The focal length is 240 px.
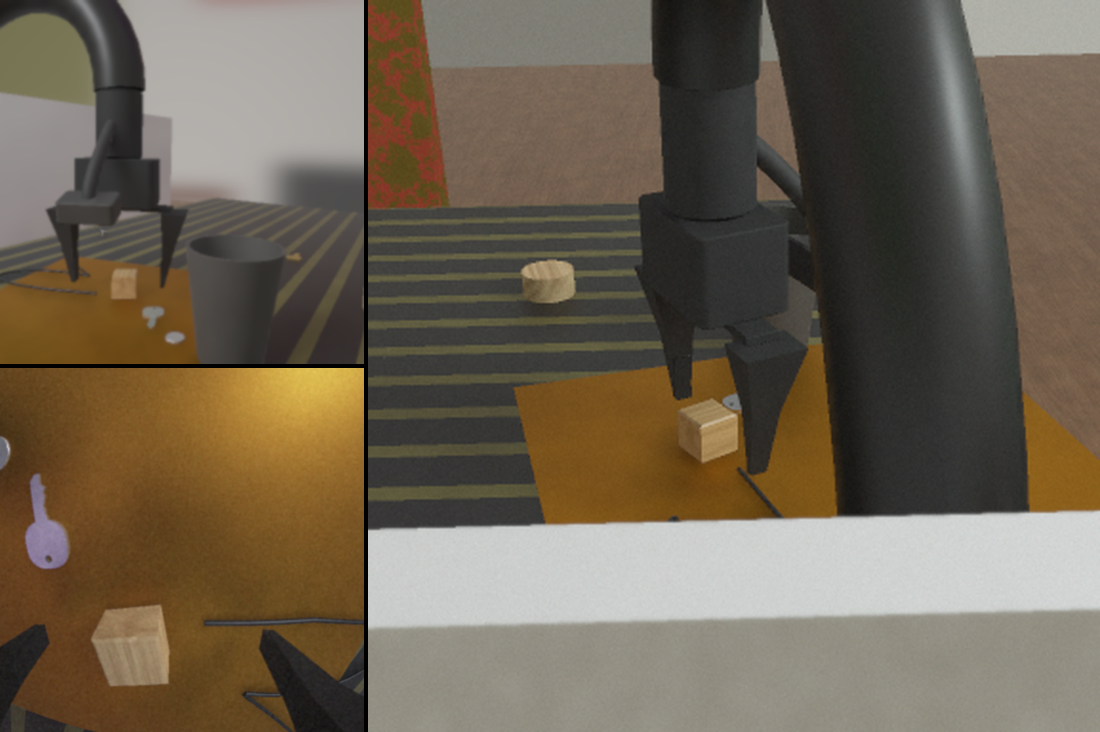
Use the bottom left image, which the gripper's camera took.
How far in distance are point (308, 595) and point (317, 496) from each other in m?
0.05

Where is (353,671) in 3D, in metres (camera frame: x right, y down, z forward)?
(0.135, 0.095, 0.142)

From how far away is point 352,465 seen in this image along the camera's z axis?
10.2 cm

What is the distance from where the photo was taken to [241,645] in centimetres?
12.6

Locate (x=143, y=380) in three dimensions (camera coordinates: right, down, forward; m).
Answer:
(-0.016, -0.075, 0.089)

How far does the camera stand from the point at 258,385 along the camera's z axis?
0.299 ft

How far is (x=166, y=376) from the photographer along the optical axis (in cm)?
8.9

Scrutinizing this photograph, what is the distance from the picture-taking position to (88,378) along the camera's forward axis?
0.287ft

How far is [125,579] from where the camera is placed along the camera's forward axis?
11.4 cm

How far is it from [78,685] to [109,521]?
111 millimetres

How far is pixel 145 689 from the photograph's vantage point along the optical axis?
0.13 meters

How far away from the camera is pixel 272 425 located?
0.10m

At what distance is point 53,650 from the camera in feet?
0.41

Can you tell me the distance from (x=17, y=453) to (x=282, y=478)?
129 millimetres

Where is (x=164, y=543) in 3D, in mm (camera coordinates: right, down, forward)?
(-8, -3, 110)
